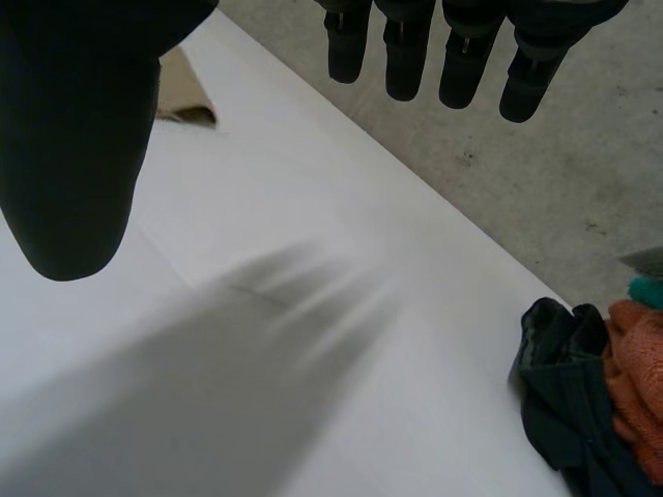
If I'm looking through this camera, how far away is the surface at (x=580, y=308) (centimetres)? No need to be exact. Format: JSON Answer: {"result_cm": 41}
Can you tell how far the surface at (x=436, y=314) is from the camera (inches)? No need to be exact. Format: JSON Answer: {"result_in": 13}
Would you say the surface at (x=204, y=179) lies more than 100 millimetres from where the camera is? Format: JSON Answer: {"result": true}
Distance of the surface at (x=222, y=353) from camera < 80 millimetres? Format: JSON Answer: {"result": false}
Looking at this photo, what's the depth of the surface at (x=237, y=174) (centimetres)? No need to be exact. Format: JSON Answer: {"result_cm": 33}
